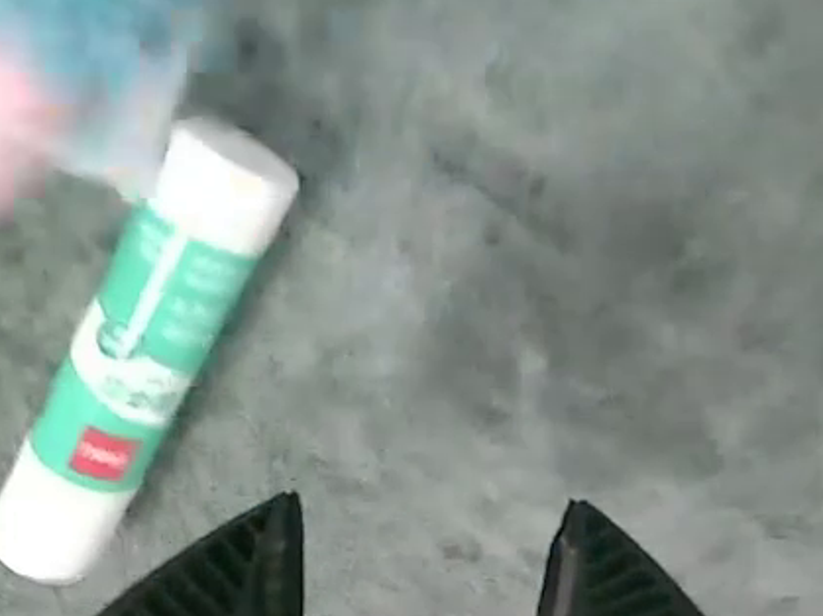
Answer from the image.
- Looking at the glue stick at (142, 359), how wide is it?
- Roughly 0.020 m
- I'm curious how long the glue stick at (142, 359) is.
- Roughly 0.084 m
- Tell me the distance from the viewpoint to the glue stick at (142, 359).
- Roughly 0.137 m
